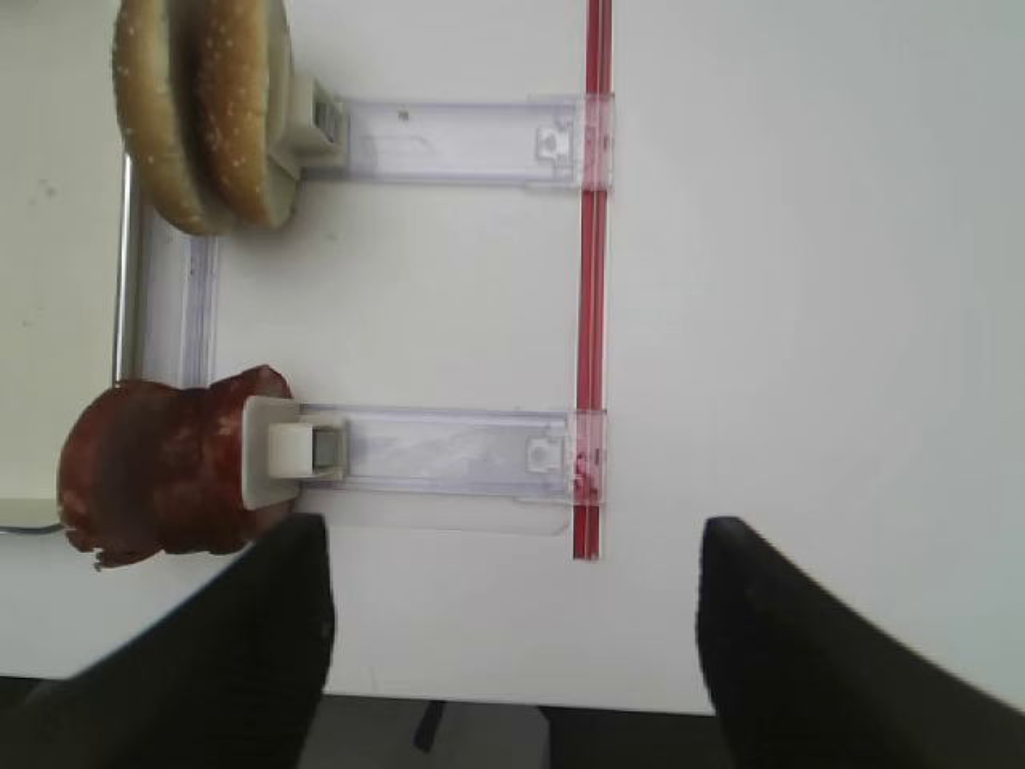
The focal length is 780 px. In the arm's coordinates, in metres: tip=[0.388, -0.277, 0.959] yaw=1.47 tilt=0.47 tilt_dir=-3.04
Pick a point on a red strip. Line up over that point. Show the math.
Red strip: at (593, 377)
Where the gripper would land: (563, 483)
Offset right in the image ≈ 0.013 m
Offset up in the image ≈ 0.043 m
Image right, in the arm's axes = (cos(yaw), sin(yaw)) = (cos(1.47), sin(1.47)) = (0.101, 0.995)
Image up, in the arm's axes = (-sin(yaw), cos(yaw)) = (-0.995, 0.101)
Move = offset right × image right + offset up × image up = 0.013 × (0.101, 0.995) + 0.043 × (-0.995, 0.101) = (-0.041, 0.017) m
Goal = tip + move = (0.388, -0.277) + (-0.041, 0.017) = (0.347, -0.260) m
Distance to move = √((-0.041)² + 0.017²) = 0.044 m
Lined up before moving (within 0.02 m)? 0.044 ≥ 0.02, so no
